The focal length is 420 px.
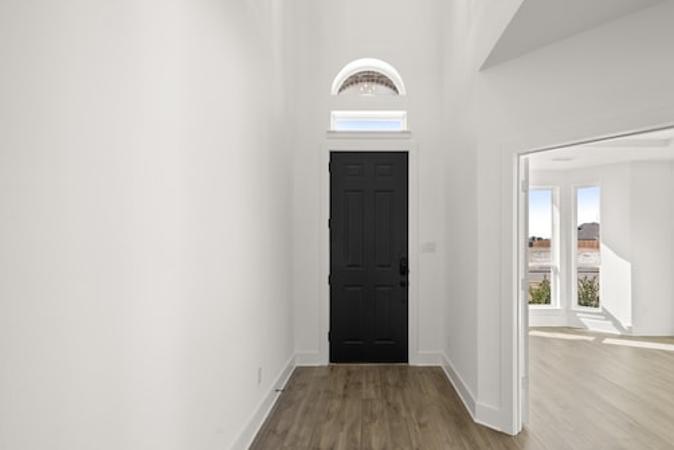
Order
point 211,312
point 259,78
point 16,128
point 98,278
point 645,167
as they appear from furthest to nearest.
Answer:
point 645,167 > point 259,78 > point 211,312 > point 98,278 > point 16,128

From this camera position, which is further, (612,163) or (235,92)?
(612,163)

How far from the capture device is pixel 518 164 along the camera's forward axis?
9.76 ft

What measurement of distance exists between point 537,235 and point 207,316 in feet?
20.4

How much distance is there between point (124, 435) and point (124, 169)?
2.84 ft

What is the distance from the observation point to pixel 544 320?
659cm

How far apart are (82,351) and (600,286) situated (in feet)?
23.4

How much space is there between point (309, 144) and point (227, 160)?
233 cm

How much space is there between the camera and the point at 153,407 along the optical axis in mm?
1591

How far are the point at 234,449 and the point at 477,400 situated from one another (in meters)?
1.78

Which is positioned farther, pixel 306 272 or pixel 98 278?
pixel 306 272

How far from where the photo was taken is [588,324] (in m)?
6.36

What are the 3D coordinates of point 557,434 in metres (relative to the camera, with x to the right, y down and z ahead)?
(1.56, 1.48, 2.80)

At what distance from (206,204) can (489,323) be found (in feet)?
7.10

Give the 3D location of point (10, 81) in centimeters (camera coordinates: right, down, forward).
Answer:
(-72, -31, 101)

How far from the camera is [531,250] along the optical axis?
6.86m

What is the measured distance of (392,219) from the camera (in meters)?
4.66

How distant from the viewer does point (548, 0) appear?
2.19 m

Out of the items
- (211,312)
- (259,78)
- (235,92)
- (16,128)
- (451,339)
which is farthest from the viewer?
(451,339)

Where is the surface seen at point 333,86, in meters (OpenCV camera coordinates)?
(-0.02, -1.52, 4.78)

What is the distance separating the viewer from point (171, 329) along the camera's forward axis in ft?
5.79

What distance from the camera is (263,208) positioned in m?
3.35
